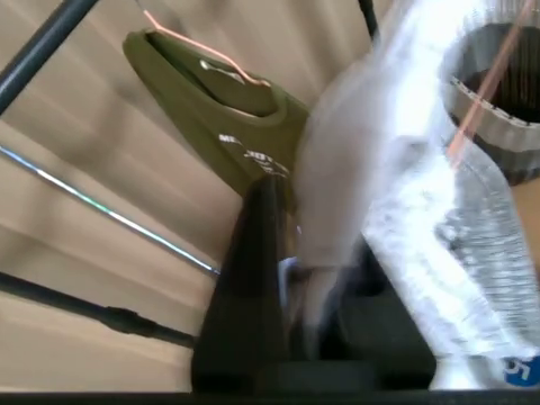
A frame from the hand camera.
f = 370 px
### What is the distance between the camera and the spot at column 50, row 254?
0.61 m.

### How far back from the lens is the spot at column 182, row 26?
0.63 m.

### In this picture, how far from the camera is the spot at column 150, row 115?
0.65 m.

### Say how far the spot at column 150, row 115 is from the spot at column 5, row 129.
0.23 m.

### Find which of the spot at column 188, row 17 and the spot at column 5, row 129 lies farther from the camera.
The spot at column 188, row 17.

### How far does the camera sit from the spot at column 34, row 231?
0.57 m.

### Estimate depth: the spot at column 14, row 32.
0.48 m.

